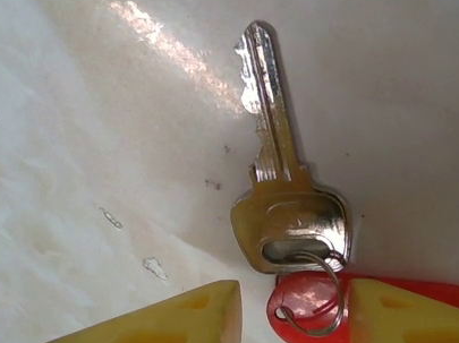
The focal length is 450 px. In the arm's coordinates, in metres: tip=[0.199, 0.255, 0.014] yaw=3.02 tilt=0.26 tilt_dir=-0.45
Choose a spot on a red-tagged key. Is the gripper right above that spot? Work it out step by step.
Red-tagged key: at (306, 292)
Where the gripper would land: (301, 283)
Error right in the image ≈ 0.001 m
Error up in the image ≈ -0.002 m
Image right, in the arm's axes = (cos(yaw), sin(yaw)) = (cos(3.02), sin(3.02)) = (-0.993, 0.121)
Image up, in the arm's axes = (-sin(yaw), cos(yaw)) = (-0.121, -0.993)
Move = error right × image right + error up × image up = 0.001 × (-0.993, 0.121) + (-0.002) × (-0.121, -0.993) = (-0.001, 0.002) m
Goal = tip + move = (0.199, 0.255) + (-0.001, 0.002) = (0.198, 0.257) m
Length of the move = √((-0.001)² + 0.002²) = 0.002 m
Lined up (within 0.02 m)? 0.002 < 0.02, so yes
